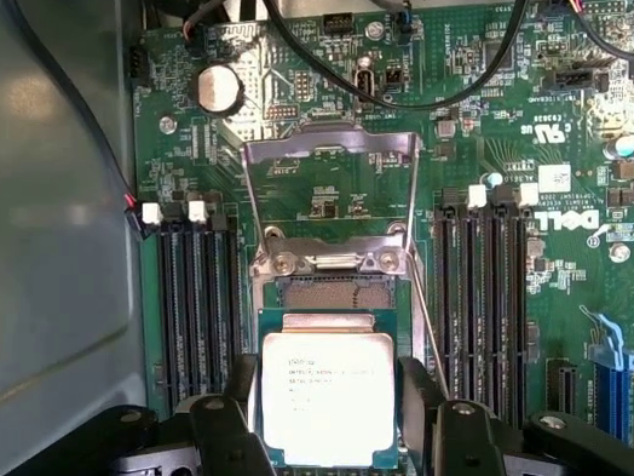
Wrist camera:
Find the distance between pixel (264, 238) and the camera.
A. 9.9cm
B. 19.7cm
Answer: B.
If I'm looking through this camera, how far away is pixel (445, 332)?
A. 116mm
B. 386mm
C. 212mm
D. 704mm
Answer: C.
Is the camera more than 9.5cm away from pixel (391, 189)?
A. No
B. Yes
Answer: B.
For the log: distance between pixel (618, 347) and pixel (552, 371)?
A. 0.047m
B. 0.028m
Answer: B.
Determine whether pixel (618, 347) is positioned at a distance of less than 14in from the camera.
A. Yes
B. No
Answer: A.
